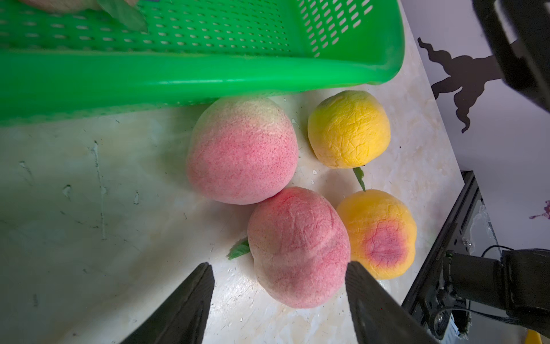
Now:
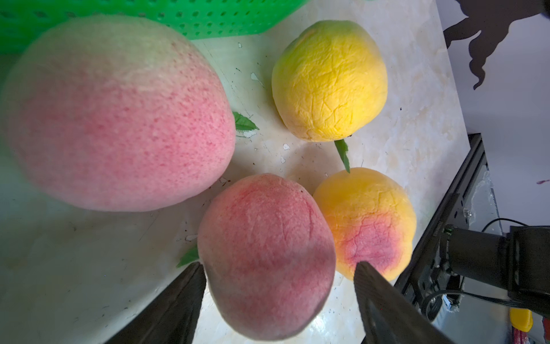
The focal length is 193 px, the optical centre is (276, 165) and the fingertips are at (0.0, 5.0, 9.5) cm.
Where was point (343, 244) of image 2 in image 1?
[364, 243]
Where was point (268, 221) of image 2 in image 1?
[304, 215]
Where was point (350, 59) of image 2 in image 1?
[366, 116]
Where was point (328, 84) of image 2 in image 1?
[353, 130]
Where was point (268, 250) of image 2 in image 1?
[306, 234]
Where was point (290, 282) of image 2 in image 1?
[321, 256]
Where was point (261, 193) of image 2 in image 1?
[296, 198]
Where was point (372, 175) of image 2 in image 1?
[382, 194]
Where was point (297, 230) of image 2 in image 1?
[323, 221]
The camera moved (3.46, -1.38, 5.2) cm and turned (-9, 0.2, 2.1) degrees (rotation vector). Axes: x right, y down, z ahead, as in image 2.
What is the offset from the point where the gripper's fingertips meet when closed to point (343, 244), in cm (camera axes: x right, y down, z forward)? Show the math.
In image 1: (364, 243)
Lens distortion: small
With the camera's turn undone = (364, 243) rotated by (9, -0.2, -2.1) degrees = (361, 206)
Shift in y = 206 - 244 = -38 px
Pixels from centre = 206 - 165 = 41 px
Depth = (focal length × move down - pixels from centre × move ahead) / shift = (193 × (-1.38) - 41 × 5.2) / (-38) = (-266.34 - 213.2) / (-38) = -479.54 / (-38) = 12.6 cm
Right of the camera ≈ 4.4 cm
Down from the camera ≈ 4.8 cm
From the fingertips = (right, down, depth) - fingertips = (4.4, 4.8, 12.6) - (0.0, 5.0, 9.5) = (4.4, -0.2, 3.1) cm
Would the fingertips close on that exact spot? no
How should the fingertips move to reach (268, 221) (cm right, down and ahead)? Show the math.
In image 1: (304, 215)
Lens distortion: small
With the camera's turn undone = (304, 215) rotated by (9, -0.2, -2.1) degrees = (304, 183)
Shift in y = 183 - 221 = -38 px
Pixels from centre = 183 - 165 = 18 px
Depth = (focal length × move down - pixels from centre × move ahead) / shift = (193 × (-1.38) - 18 × 5.2) / (-38) = (-266.34 - 93.6) / (-38) = -359.94 / (-38) = 9.5 cm
Right of the camera = (x - centre x) × depth / focal length = (268 - 276) × 9.5 / 193 = -0.4 cm
Down from the camera = (y - centre y) × depth / focal length = (221 - 165) × 9.5 / 193 = 2.8 cm
From the fingertips = (right, down, depth) - fingertips = (-0.4, 2.8, 9.5) - (0.0, 5.0, 9.5) = (-0.4, -2.2, 0.0) cm
Would the fingertips close on that exact spot? no
